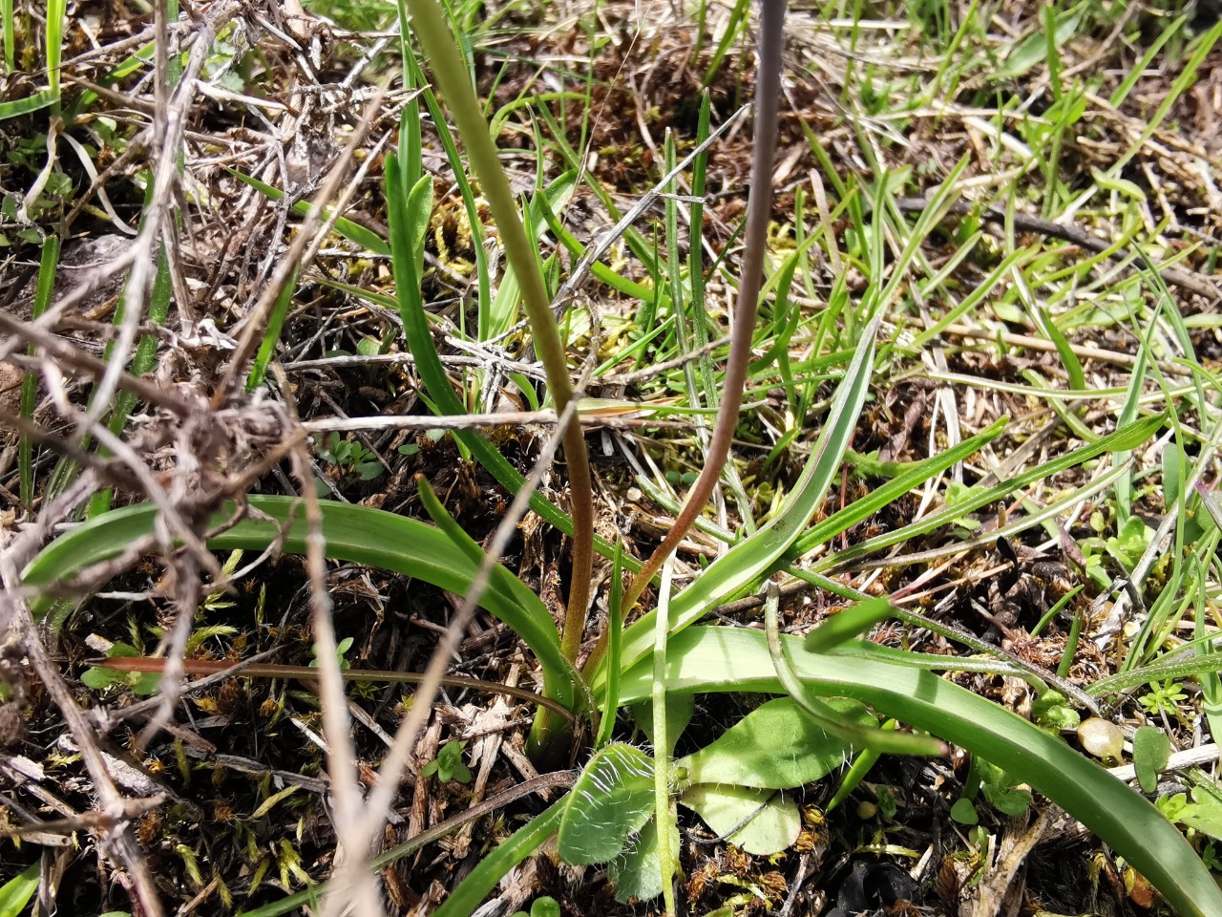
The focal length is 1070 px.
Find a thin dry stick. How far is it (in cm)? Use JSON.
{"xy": [301, 247], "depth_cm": 19.8}
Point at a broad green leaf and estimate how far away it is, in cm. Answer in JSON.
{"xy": [343, 544], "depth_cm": 21.7}
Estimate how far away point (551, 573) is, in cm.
29.2
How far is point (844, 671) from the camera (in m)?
0.24
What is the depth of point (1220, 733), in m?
0.28
